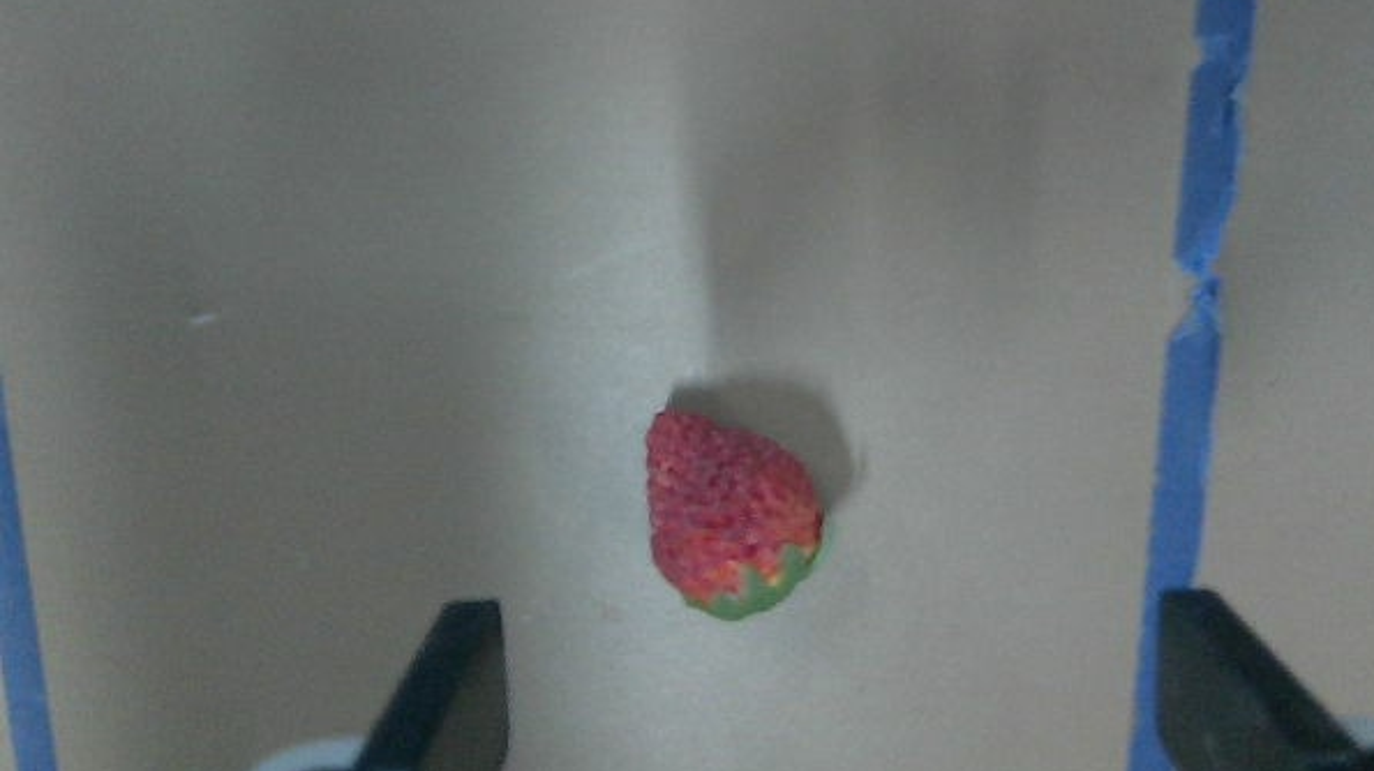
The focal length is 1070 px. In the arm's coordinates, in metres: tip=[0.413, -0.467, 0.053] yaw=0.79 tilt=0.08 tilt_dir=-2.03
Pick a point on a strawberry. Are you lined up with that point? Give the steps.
Strawberry: at (730, 497)
Spot straight below the gripper: (825, 535)
Gap right in the picture ≈ -0.016 m
Gap up in the picture ≈ 0.010 m
Picture right, in the arm's axes = (cos(yaw), sin(yaw)) = (cos(0.79), sin(0.79)) = (0.704, 0.710)
Picture up, in the arm's axes = (-sin(yaw), cos(yaw)) = (-0.710, 0.704)
Move = gap right · picture right + gap up · picture up = -0.016 · (0.704, 0.710) + 0.010 · (-0.710, 0.704) = (-0.018, -0.004) m
New position = tip + move = (0.413, -0.467) + (-0.018, -0.004) = (0.395, -0.471) m
Distance to move = √((-0.018)² + (-0.004)²) = 0.018 m
Lined up (within 0.02 m)? 0.018 < 0.02, so yes
